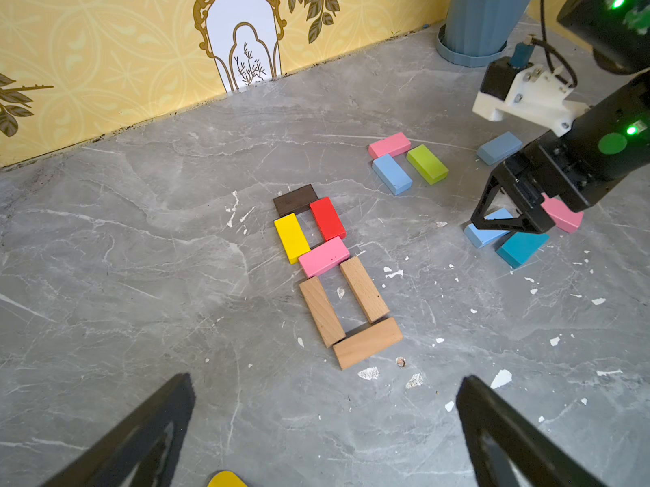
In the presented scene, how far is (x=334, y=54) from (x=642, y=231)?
58.1cm

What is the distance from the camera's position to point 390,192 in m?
0.401

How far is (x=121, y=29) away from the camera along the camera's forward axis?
40.1 cm

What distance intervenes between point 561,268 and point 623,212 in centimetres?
13.6

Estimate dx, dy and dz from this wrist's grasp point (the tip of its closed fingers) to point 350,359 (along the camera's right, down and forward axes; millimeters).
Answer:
(28, 66, 195)

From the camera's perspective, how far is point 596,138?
20.4 centimetres

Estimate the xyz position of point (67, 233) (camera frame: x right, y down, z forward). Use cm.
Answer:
(-37.3, -1.5, 38.7)

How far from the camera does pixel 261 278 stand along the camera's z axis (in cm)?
34.9

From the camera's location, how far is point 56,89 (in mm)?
419

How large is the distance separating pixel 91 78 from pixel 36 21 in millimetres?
80

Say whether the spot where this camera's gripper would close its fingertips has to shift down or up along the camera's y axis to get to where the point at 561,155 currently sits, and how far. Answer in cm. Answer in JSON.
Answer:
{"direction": "up", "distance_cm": 11.7}

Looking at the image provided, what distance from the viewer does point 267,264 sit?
0.356m

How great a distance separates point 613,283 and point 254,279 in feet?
1.425

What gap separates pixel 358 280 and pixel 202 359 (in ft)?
0.644

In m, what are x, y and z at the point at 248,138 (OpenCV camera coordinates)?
(-0.132, -0.169, 0.460)

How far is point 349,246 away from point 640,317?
332 mm

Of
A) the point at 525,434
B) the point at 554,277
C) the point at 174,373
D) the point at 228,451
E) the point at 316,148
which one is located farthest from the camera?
the point at 316,148

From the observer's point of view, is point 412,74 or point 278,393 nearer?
point 278,393

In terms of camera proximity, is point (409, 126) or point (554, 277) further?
point (409, 126)

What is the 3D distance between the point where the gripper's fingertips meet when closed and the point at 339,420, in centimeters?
21.9

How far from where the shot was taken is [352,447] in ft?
0.885

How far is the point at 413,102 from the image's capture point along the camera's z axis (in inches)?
19.20

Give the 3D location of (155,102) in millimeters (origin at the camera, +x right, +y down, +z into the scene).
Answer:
(-317, -247, 497)

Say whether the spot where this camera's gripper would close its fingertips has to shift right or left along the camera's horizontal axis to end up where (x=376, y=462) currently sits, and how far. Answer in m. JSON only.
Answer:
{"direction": "right", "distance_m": 0.050}

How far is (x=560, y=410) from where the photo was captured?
0.278 m

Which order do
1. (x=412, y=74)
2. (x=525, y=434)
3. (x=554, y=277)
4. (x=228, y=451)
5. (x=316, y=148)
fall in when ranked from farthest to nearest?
(x=412, y=74)
(x=316, y=148)
(x=554, y=277)
(x=228, y=451)
(x=525, y=434)

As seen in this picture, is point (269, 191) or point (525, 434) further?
point (269, 191)
